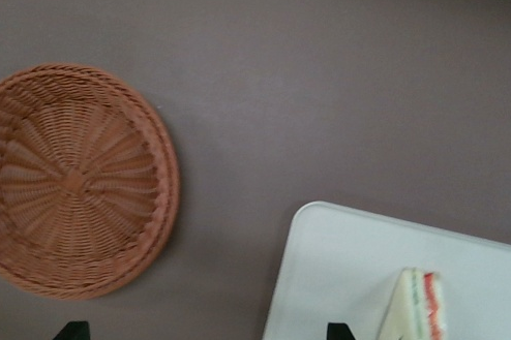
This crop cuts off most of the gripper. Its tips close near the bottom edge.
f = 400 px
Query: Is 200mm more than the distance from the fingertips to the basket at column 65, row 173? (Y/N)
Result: N
